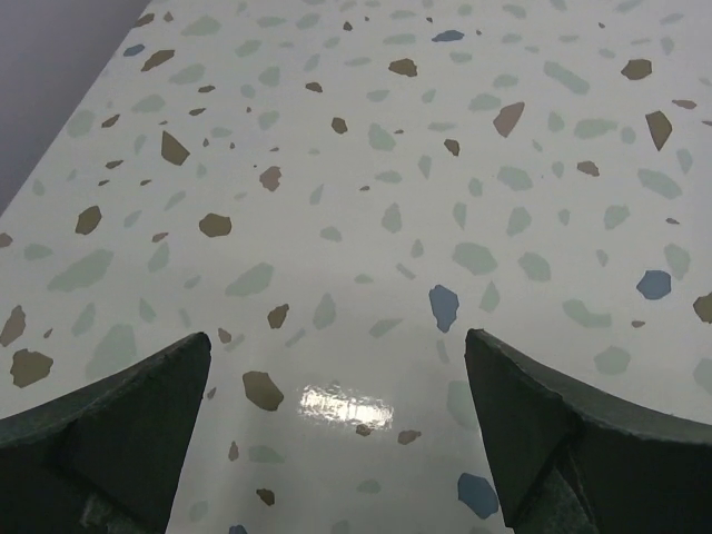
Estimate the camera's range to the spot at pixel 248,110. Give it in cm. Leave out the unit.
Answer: 26.2
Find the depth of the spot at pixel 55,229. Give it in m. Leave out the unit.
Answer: 0.237
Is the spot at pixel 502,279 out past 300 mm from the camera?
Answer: No.
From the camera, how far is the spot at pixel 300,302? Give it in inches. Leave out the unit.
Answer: 7.8
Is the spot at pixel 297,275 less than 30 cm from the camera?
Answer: Yes.
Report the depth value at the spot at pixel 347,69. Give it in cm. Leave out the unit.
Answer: 26.8
